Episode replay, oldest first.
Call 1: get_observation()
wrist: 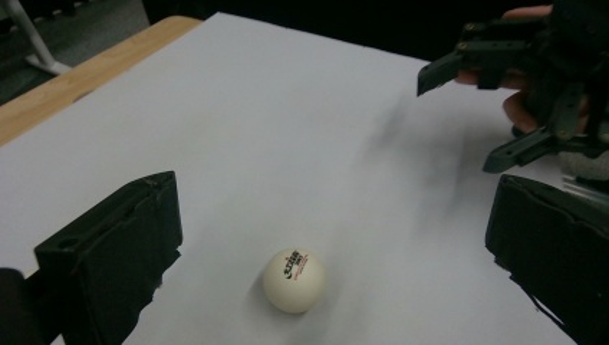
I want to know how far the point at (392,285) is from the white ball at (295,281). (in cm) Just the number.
8.1
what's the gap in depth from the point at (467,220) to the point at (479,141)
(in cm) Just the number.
6.8
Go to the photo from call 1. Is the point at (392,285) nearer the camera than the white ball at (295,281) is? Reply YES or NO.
NO.
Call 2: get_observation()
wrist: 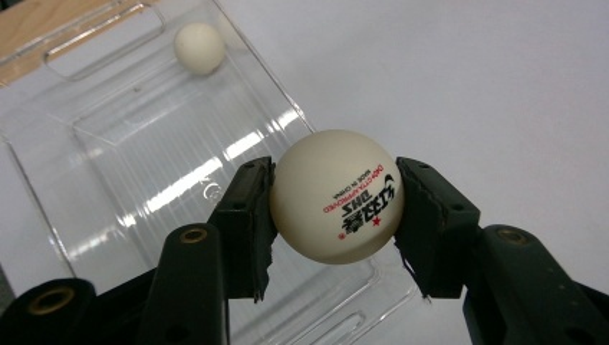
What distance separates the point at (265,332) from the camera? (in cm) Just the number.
23.3
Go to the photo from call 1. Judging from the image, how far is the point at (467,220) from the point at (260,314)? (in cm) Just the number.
18.6
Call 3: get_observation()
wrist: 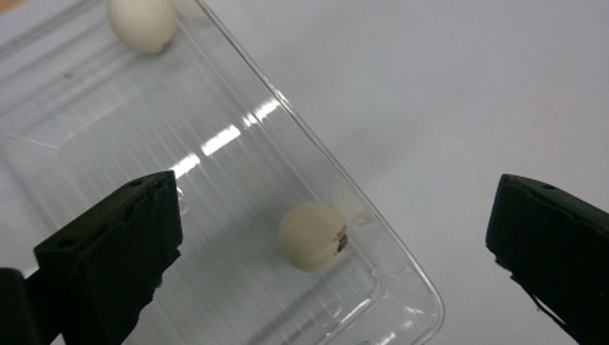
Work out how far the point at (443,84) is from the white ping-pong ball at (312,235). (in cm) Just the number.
15.1
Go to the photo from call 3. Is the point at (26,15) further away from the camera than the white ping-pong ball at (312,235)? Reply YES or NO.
YES.
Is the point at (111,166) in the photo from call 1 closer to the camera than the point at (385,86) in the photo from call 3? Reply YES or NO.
NO.
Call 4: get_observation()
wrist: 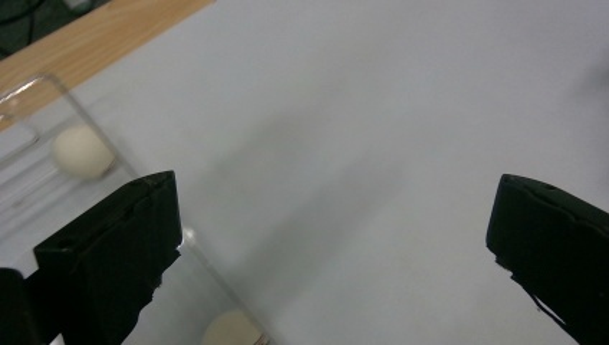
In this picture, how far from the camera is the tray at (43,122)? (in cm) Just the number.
26.0
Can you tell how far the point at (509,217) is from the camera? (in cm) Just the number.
8.0
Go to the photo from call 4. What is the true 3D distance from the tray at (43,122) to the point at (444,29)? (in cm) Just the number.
37.8
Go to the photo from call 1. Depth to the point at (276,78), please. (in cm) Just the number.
39.3
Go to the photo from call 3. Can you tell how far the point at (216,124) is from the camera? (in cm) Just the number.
21.3
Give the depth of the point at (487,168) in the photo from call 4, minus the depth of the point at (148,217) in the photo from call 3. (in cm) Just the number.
18.8
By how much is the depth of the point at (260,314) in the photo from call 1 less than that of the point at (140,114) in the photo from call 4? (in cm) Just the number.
6.0
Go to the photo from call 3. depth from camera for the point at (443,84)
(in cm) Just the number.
22.8
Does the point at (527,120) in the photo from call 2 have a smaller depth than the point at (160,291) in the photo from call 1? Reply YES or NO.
NO.
